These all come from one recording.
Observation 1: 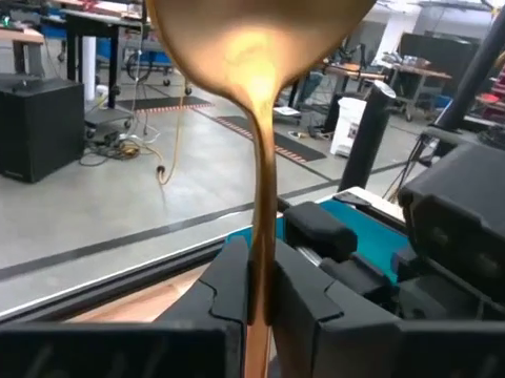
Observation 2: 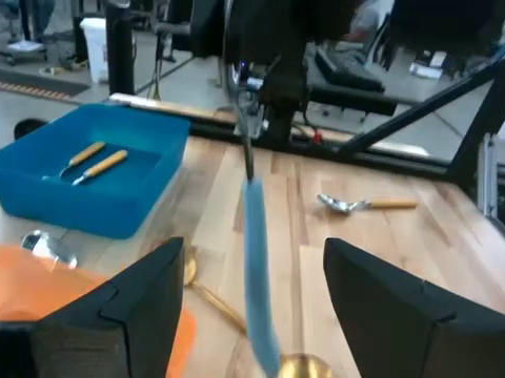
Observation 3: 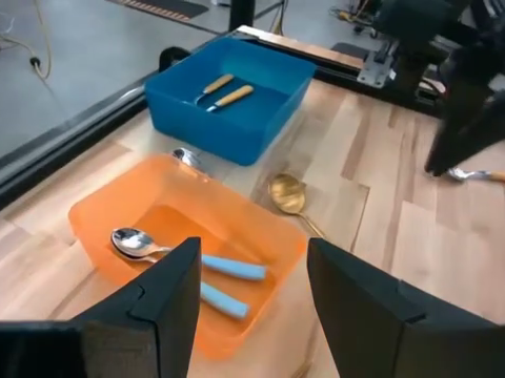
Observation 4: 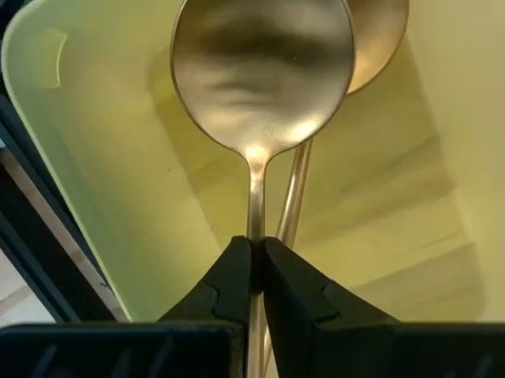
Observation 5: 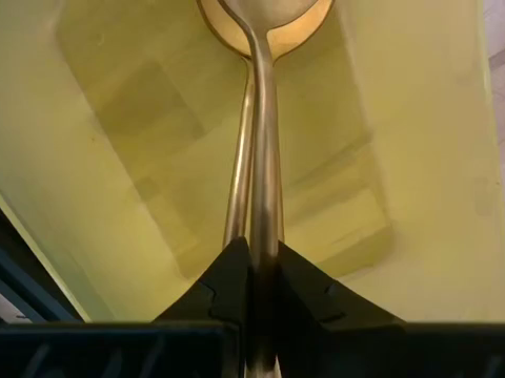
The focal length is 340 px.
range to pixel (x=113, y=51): 13 cm
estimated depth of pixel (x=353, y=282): 19 cm
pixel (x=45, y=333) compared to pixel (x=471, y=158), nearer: pixel (x=45, y=333)
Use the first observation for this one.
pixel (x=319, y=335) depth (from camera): 6 cm
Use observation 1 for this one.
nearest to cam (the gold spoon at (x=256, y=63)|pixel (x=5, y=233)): the gold spoon at (x=256, y=63)
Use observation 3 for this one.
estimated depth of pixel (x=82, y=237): 28 cm
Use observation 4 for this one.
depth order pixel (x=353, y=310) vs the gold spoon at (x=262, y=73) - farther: the gold spoon at (x=262, y=73)
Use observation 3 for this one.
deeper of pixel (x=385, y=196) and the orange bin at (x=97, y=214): pixel (x=385, y=196)
